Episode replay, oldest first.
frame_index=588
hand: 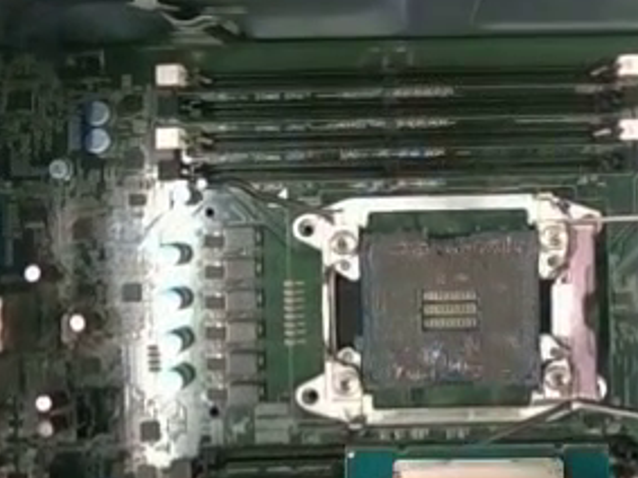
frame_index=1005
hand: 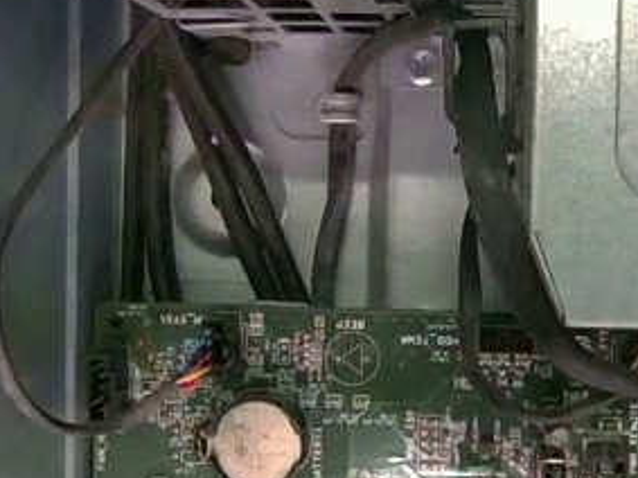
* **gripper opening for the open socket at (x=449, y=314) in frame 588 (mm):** 90
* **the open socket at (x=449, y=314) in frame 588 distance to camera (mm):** 298
